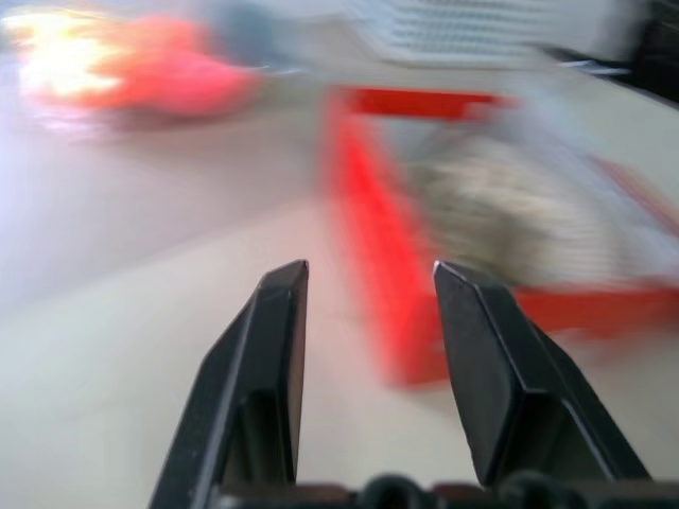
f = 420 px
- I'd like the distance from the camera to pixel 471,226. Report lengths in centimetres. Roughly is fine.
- roughly 25 centimeters
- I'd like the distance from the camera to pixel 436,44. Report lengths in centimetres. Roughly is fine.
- roughly 51 centimeters
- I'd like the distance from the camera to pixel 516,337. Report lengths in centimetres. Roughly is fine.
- roughly 7 centimeters
